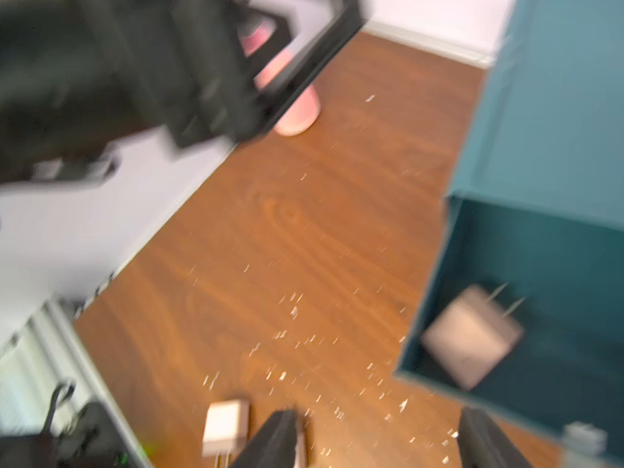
Question: The pinkish-beige cube-shaped plug located at (473, 334): still ahead of the fingertips after they advance 5 cm in the direction they face? (yes/no)
Answer: Yes.

Question: With respect to the gripper, is the pinkish-beige cube-shaped plug located at (473, 334) located on the left or on the right?
Answer: Right.

